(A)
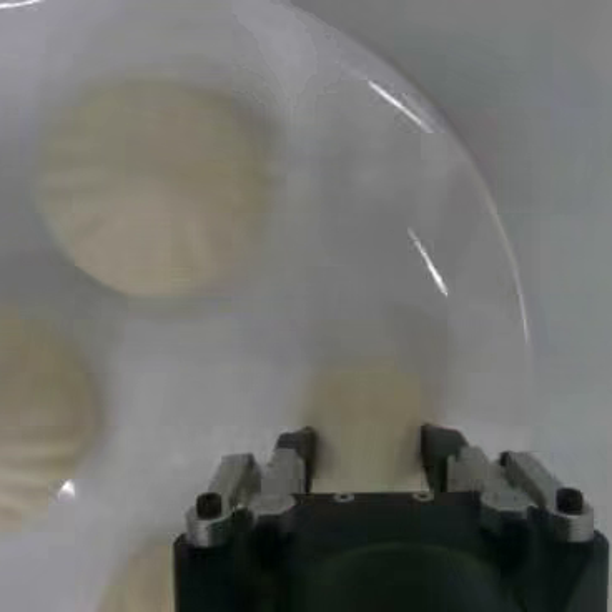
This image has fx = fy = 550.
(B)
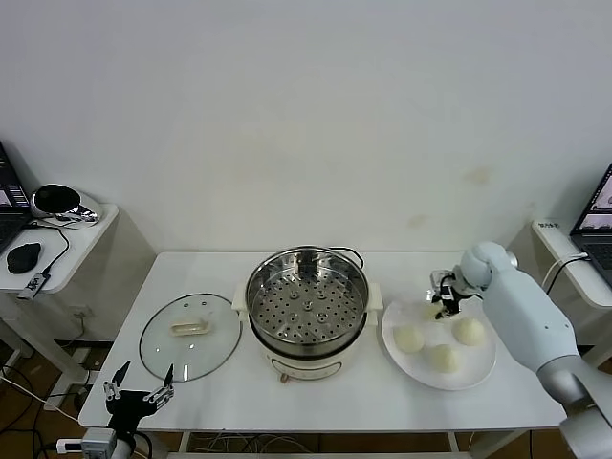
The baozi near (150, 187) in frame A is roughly 8.7cm across.
